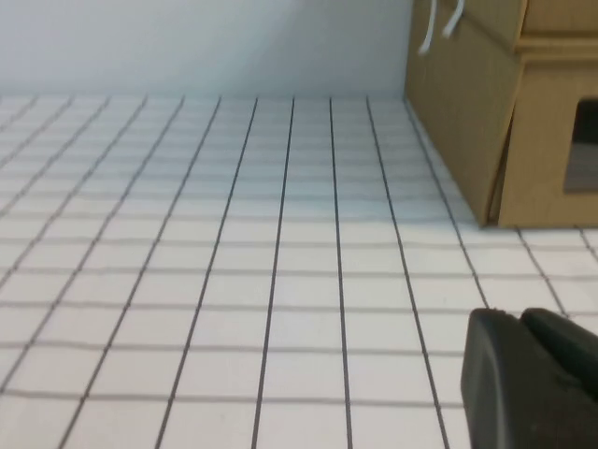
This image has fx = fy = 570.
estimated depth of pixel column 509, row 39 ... 40 centimeters
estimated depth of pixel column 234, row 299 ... 38 centimeters
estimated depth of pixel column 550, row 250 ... 43 centimeters
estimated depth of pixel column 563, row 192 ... 44 centimeters
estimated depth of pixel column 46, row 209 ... 50 centimeters
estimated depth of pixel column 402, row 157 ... 58 centimeters
